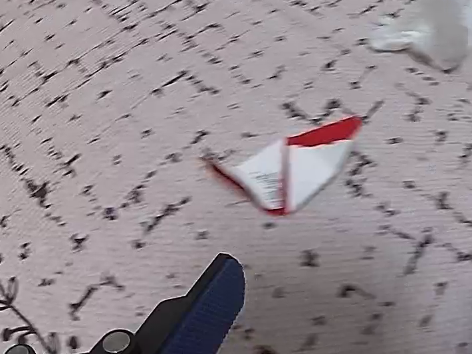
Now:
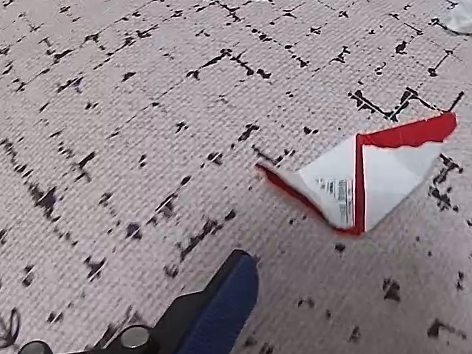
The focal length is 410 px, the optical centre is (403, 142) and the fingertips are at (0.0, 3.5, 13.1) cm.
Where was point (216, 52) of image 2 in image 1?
[175, 73]
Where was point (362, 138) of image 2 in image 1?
[288, 140]
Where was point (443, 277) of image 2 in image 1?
[355, 250]
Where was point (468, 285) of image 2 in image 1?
[377, 257]
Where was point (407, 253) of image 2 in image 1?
[324, 230]
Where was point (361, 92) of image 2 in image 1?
[293, 103]
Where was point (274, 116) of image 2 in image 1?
[222, 124]
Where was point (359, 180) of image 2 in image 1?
[285, 173]
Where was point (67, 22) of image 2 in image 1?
[52, 49]
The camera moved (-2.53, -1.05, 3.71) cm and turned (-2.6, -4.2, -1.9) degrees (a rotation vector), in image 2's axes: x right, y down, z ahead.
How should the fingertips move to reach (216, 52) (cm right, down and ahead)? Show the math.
Match in image 1: (175, 73)
Lens distortion: too large to triangulate
Depth by eye ≈ 17.6 cm
Right of the camera ≈ -8.8 cm
Down from the camera ≈ -4.3 cm
From the fingertips = (right, down, depth) - fingertips = (-8.8, -4.3, 17.6) - (0.0, 3.5, 13.1) = (-8.8, -7.8, 4.5) cm
Between the fingers? no
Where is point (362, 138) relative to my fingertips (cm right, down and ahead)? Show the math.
Match in image 1: (288, 140)
Lens distortion: too large to triangulate
Depth by eye ≈ 17.4 cm
Right of the camera = (x - centre x) * depth / focal length = (362 - 403) * 17.4 / 410 = -1.7 cm
Down from the camera = (y - centre y) * depth / focal length = (138 - 142) * 17.4 / 410 = -0.2 cm
From the fingertips = (right, down, depth) - fingertips = (-1.7, -0.2, 17.4) - (0.0, 3.5, 13.1) = (-1.7, -3.7, 4.3) cm
Between the fingers? no
